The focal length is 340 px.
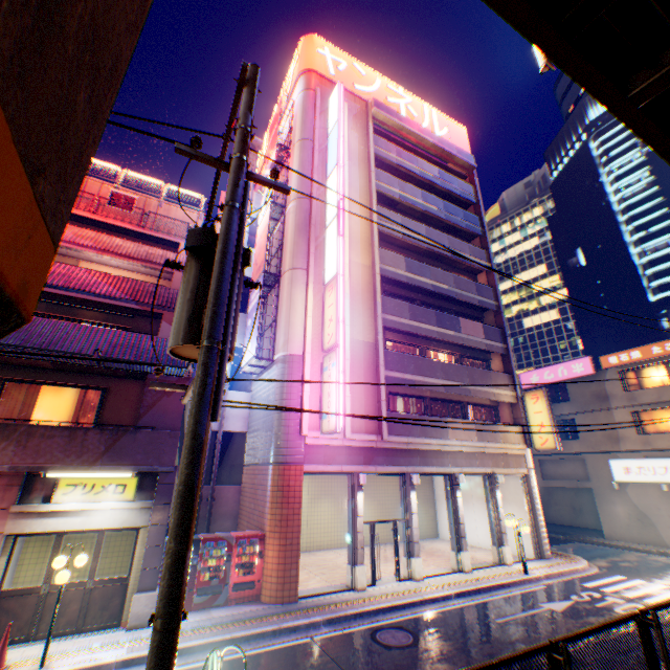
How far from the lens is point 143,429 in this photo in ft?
34.6

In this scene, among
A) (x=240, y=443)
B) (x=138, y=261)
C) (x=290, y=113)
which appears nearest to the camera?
(x=138, y=261)

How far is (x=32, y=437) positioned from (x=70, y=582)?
4267 millimetres

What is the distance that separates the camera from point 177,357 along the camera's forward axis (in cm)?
438

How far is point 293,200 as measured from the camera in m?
18.4

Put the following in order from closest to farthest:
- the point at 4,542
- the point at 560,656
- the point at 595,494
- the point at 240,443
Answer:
1. the point at 560,656
2. the point at 4,542
3. the point at 240,443
4. the point at 595,494

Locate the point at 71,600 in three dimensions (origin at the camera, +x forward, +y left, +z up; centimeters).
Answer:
(937, 736, -742)

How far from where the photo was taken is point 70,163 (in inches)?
53.7

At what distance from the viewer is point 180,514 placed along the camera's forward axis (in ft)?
9.28

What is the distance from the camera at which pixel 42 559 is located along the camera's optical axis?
1135 centimetres

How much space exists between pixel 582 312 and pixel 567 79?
57.2 meters

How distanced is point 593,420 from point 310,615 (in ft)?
84.1

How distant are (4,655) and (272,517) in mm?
7181

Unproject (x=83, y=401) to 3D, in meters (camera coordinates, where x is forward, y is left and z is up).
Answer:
(11.42, 8.58, -2.27)

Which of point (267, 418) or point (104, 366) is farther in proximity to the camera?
point (267, 418)

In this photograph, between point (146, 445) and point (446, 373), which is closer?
point (146, 445)

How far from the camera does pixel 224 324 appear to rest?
362 cm

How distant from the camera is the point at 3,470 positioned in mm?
8797

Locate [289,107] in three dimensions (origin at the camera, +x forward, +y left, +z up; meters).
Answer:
(23.92, 3.25, 16.26)

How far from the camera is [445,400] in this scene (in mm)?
20031

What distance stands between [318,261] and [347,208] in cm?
414

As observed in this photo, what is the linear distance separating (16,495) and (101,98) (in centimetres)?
1242

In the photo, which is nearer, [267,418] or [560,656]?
[560,656]
